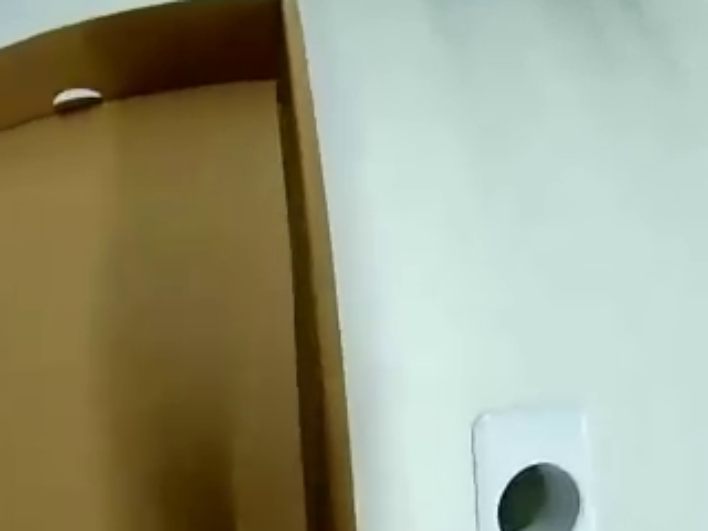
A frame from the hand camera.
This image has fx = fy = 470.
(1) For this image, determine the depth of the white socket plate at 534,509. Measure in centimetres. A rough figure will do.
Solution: 18cm.
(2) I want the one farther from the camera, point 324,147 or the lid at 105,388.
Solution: It's point 324,147.
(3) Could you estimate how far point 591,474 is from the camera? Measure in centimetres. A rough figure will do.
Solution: Somewhere near 18cm.
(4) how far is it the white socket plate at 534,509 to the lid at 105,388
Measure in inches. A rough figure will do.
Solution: I'd say 7in.
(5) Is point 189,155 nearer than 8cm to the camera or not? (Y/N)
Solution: N
